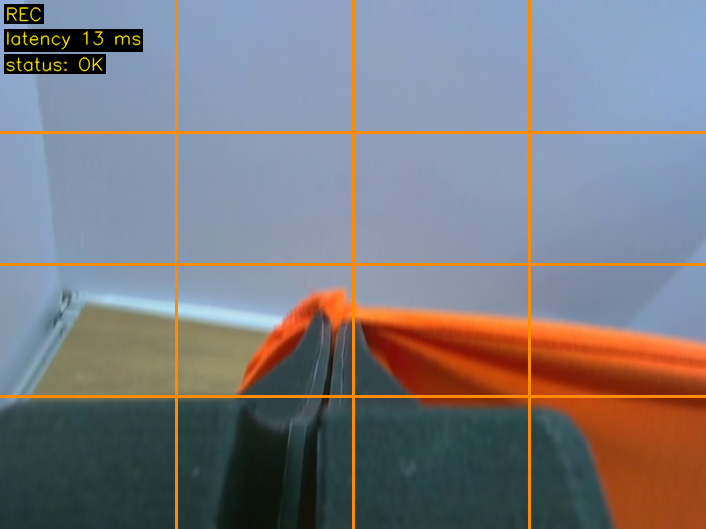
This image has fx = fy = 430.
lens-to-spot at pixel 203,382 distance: 27.5 inches
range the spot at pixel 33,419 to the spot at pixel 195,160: 27.4 inches
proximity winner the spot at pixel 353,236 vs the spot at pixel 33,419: the spot at pixel 33,419
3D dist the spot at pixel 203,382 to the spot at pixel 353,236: 14.0 inches
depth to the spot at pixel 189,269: 30.8 inches
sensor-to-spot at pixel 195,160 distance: 26.2 inches
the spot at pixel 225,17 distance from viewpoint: 21.9 inches
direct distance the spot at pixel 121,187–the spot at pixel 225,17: 12.1 inches
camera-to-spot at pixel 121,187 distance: 26.6 inches
